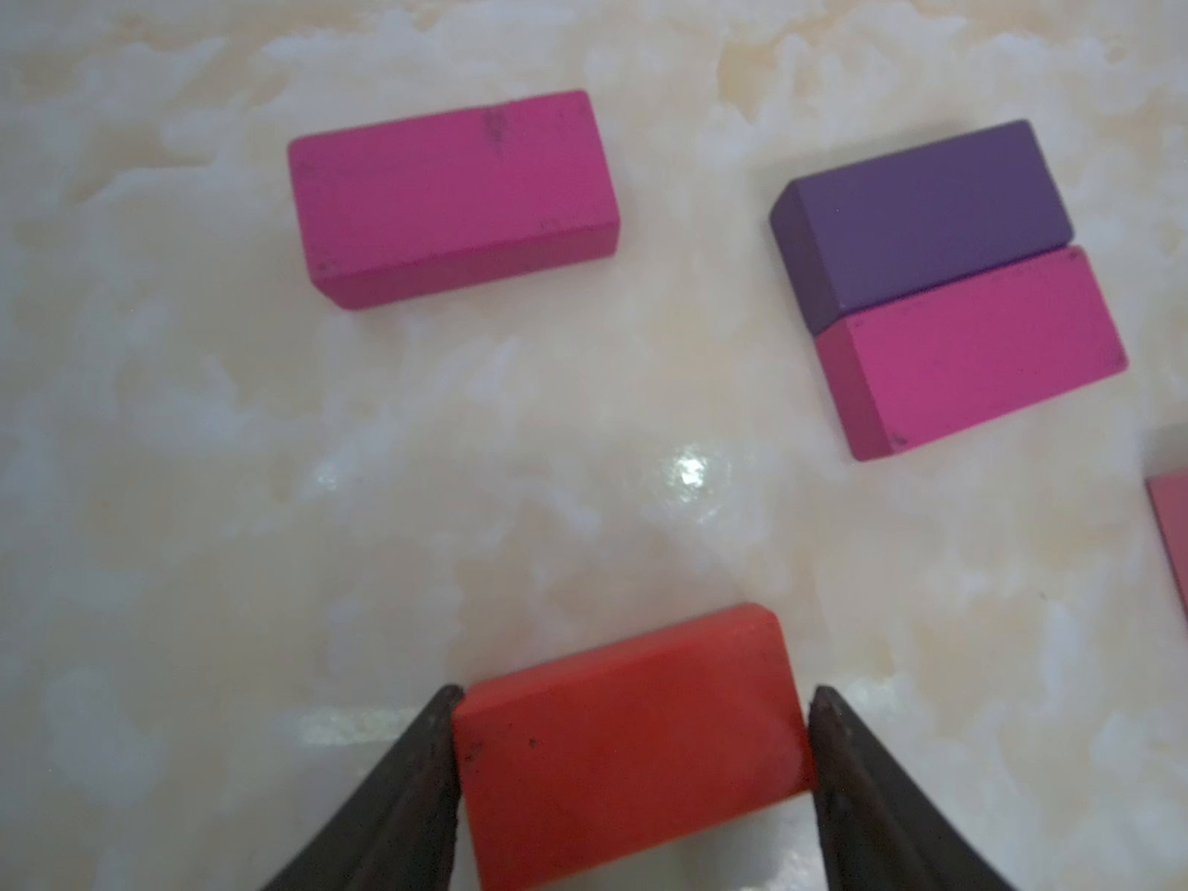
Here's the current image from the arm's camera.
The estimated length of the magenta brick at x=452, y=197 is 5.9 centimeters.
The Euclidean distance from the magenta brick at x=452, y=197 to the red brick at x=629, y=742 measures 9.9 centimeters.
